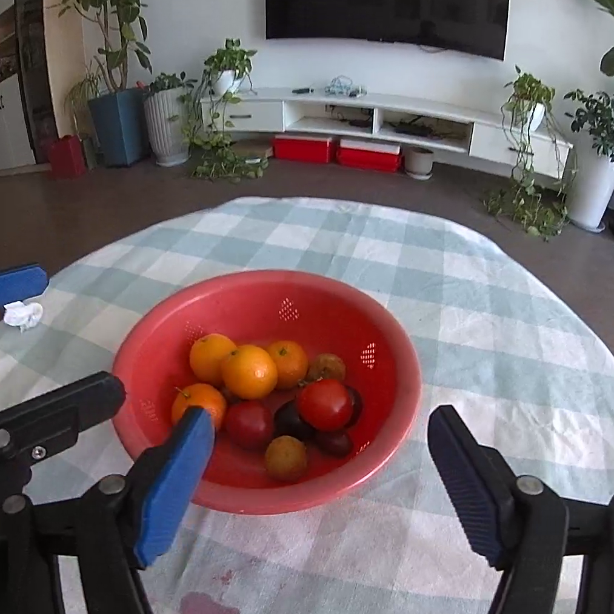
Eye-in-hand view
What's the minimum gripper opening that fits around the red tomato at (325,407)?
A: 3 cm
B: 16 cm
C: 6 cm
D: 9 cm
A
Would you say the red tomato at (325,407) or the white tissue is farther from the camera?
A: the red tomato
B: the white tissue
B
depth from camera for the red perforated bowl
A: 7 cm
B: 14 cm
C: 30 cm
C
